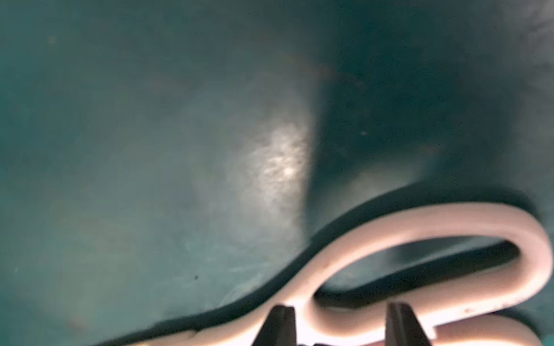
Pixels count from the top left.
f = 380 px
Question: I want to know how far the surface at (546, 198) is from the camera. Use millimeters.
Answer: 85 mm.

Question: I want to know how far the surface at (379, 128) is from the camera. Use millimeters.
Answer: 84 mm.

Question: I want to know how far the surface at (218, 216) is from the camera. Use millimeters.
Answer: 110 mm.

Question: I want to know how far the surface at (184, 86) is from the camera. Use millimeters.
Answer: 89 mm.

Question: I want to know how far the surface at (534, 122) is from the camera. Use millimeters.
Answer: 75 mm.

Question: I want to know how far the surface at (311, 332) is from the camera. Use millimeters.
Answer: 114 mm.

